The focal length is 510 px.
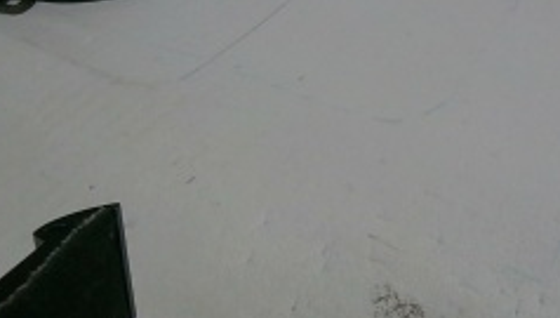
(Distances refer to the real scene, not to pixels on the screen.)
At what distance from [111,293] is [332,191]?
0.142 m

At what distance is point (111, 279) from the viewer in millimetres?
83

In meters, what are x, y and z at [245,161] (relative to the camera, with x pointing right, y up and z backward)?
(-0.015, -0.001, -0.235)

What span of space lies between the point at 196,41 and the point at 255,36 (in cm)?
3.5

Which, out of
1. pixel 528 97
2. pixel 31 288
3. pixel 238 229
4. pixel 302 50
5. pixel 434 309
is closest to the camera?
pixel 31 288

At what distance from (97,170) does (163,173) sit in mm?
31

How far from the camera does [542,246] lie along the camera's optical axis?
7.30 inches

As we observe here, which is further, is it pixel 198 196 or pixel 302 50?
pixel 302 50

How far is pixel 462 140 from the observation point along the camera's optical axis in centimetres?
23.2

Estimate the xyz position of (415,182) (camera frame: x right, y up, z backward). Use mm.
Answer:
(58, -10, -215)

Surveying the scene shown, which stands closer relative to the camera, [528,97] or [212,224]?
[212,224]

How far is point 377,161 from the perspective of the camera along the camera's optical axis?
22.7 centimetres

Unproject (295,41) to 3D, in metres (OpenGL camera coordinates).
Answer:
(0.010, 0.068, -0.306)

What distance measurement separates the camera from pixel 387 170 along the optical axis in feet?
0.729

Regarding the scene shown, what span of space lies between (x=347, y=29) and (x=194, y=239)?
17.0cm

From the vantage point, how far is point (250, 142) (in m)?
0.244

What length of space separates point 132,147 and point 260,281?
10.1 cm

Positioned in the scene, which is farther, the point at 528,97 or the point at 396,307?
the point at 528,97

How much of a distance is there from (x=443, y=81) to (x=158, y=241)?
0.538 ft

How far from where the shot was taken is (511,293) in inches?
6.77

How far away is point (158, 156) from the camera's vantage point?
0.243 m

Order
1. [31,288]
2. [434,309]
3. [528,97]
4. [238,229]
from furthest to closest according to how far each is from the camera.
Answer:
[528,97], [238,229], [434,309], [31,288]

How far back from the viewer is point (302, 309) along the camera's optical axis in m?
0.176
